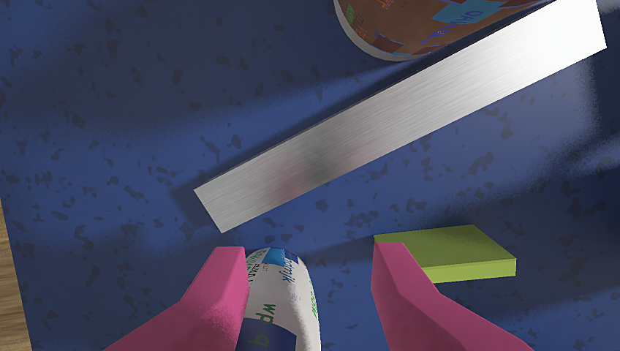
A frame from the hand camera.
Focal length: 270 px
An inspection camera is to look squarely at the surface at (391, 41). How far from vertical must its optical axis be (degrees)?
90
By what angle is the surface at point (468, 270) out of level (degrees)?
0
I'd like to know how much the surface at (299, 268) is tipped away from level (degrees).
79
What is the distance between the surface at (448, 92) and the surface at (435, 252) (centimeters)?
7.3
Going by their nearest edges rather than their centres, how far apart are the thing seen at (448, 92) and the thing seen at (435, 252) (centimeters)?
4.4
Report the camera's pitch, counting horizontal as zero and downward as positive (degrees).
75
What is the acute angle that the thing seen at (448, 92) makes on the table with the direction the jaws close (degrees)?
26
